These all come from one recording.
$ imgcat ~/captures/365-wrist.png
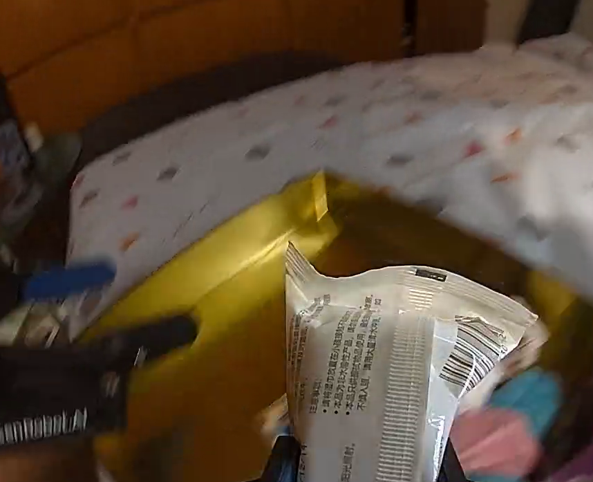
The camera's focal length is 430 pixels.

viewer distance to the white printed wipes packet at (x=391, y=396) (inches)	3.8
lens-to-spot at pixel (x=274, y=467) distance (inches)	3.7
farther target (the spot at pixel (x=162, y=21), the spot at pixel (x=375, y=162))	spot at pixel (x=162, y=21)
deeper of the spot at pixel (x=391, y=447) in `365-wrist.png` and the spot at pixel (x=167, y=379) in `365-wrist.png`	spot at pixel (x=167, y=379) in `365-wrist.png`
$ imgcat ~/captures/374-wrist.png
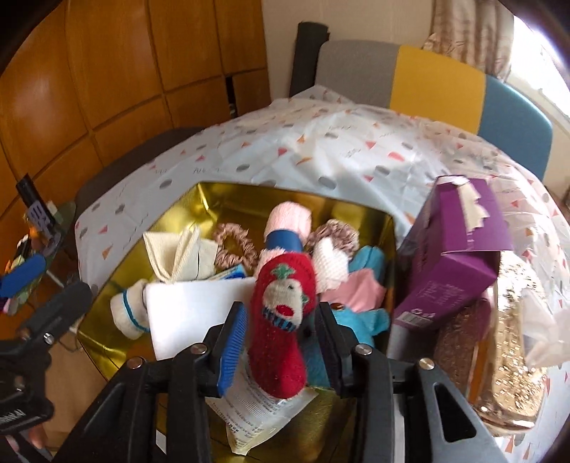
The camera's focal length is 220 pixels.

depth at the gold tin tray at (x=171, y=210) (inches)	10.6
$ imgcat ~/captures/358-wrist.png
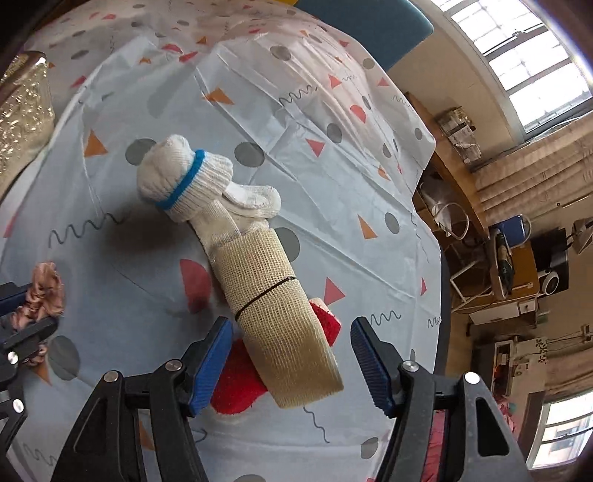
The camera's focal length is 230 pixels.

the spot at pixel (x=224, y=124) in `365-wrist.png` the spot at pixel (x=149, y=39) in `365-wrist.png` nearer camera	spot at pixel (x=224, y=124) in `365-wrist.png`
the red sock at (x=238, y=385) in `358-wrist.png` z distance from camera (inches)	4.8
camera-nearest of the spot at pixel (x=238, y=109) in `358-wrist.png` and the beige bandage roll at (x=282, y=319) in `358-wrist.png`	beige bandage roll at (x=282, y=319) in `358-wrist.png`
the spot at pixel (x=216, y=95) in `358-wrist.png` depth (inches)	7.4
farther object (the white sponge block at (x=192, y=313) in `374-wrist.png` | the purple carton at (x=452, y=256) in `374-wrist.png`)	white sponge block
